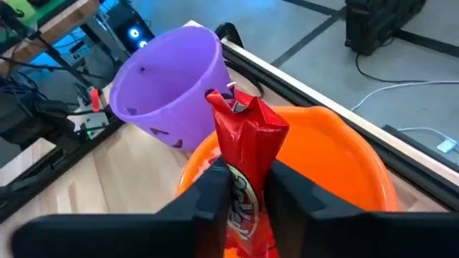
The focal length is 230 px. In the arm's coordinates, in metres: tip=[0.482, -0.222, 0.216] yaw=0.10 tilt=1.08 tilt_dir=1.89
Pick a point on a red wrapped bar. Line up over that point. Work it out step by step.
Red wrapped bar: at (247, 161)
Going straight down, the gripper lands at: (251, 167)
Offset right in the image ~ 0.005 m
Offset up in the image ~ -0.011 m, after correcting for the viewing angle (in raw pixels, the point is above the landing spot)
Image right, in the arm's axes = (cos(yaw), sin(yaw)) = (cos(0.10), sin(0.10)) = (0.995, 0.100)
Image up, in the arm's axes = (-sin(yaw), cos(yaw)) = (-0.100, 0.995)
Move = offset right * image right + offset up * image up = 0.005 * (0.995, 0.100) + (-0.011) * (-0.100, 0.995) = (0.006, -0.010) m
New position = tip + move = (0.482, -0.222) + (0.006, -0.010) = (0.488, -0.232) m
Length of the move = sqrt(0.006**2 + (-0.010)**2) = 0.012 m
Lined up to begin with (within 0.02 m)? 0.012 < 0.02, so yes
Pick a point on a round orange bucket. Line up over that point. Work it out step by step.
Round orange bucket: at (344, 153)
Going straight down, the gripper lands at: (251, 167)
Offset right in the image ~ 0.054 m
Offset up in the image ~ 0.050 m
Image right, in the arm's axes = (cos(yaw), sin(yaw)) = (cos(0.10), sin(0.10)) = (0.995, 0.100)
Image up, in the arm's axes = (-sin(yaw), cos(yaw)) = (-0.100, 0.995)
Move = offset right * image right + offset up * image up = 0.054 * (0.995, 0.100) + 0.050 * (-0.100, 0.995) = (0.049, 0.055) m
New position = tip + move = (0.482, -0.222) + (0.049, 0.055) = (0.531, -0.167) m
Length of the move = sqrt(0.049**2 + 0.055**2) = 0.074 m
Lined up to begin with (within 0.02 m)? 0.074 >= 0.02, so no
